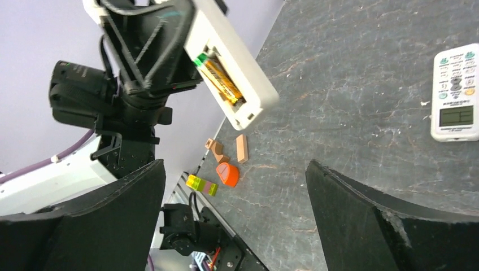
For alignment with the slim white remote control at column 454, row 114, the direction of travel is right.
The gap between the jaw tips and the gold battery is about 70 millimeters.
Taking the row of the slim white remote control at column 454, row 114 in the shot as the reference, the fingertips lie below it.
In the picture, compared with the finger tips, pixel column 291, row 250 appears lower.
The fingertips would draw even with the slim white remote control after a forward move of 128 millimeters.
